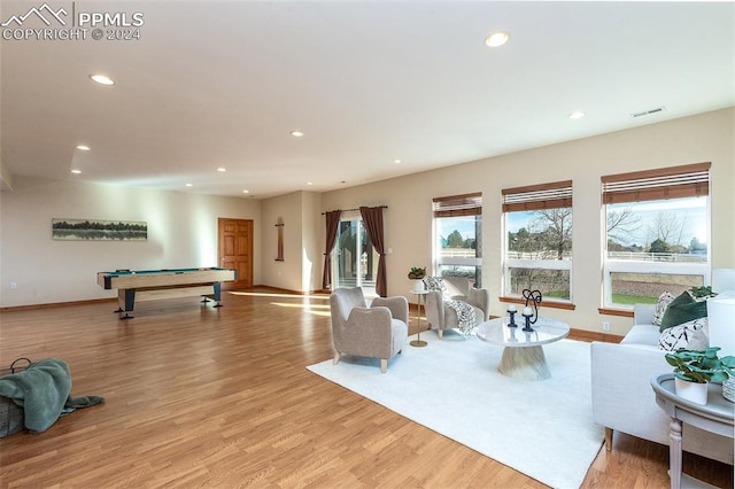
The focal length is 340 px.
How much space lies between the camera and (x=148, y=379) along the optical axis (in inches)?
131

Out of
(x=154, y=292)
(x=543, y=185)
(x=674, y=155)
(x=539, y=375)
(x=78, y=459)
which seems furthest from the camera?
(x=154, y=292)

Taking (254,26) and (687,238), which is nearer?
(254,26)

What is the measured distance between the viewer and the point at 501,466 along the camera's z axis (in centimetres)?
201

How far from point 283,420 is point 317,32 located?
9.04 ft

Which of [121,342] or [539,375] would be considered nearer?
[539,375]

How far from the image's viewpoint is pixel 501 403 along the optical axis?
2.76 meters

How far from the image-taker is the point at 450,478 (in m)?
1.91

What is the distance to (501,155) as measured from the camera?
5469 millimetres

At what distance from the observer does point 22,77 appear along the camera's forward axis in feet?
9.09

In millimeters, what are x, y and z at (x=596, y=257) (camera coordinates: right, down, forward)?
(3077, 177, 4555)

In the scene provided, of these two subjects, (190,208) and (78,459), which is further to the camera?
(190,208)

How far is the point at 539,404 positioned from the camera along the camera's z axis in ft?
8.97

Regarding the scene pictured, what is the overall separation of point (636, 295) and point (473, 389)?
2.94 meters

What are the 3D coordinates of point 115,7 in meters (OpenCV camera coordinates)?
(-1.47, -1.38, 1.97)

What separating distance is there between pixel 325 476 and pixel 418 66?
2.92m

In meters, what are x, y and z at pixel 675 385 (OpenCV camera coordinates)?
(1.48, 0.67, 1.63)

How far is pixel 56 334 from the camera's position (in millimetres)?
4949

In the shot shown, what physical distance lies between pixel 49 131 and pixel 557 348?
22.0 feet

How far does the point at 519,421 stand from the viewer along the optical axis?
248cm

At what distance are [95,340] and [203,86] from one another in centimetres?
391

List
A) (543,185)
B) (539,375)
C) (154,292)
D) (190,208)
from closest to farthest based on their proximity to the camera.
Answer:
(539,375)
(543,185)
(154,292)
(190,208)

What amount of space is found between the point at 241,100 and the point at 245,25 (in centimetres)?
121
